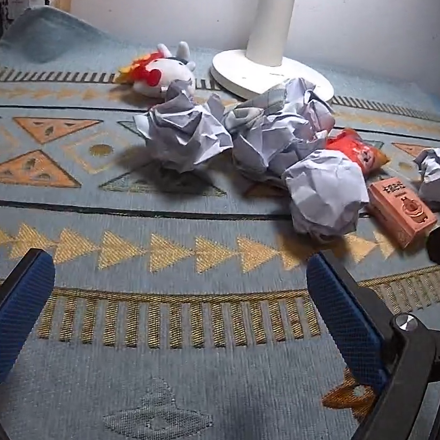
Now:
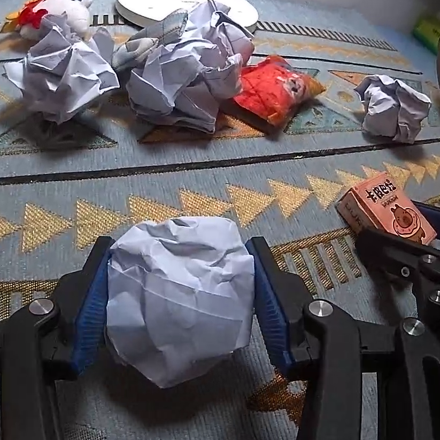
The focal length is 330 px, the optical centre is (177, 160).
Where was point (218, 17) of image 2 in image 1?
[310, 95]
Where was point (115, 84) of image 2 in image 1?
[230, 145]
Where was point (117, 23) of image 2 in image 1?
[214, 88]
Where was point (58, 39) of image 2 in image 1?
[185, 102]
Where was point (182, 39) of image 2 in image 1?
[282, 112]
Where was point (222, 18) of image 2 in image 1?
[312, 96]
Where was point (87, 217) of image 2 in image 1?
[204, 249]
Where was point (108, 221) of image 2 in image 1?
[222, 253]
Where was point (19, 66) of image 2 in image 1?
[145, 118]
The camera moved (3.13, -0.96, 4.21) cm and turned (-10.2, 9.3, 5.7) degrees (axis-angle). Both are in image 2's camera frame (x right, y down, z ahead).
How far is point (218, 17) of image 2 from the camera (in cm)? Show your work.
Match in image 1: (310, 95)
Lens distortion: too large to triangulate
Depth by eye ≈ 20.8 cm
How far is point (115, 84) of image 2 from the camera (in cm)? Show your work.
Match in image 1: (230, 145)
Lens distortion: small
Corrected for the turn = (230, 145) rotated by (10.2, -9.3, -5.7) degrees = (172, 83)
Disparity in x = 172 − 115 = 57 px
Pixels from centre = 172 − 177 = -5 px
Depth = (focal length × move right − pixels from centre × move ahead) / disparity = (330 × 3.13 − (-5) × 4.21) / 57 = (1032.9 − (-21.05)) / 57 = 1053.95 / 57 = 18.5 cm
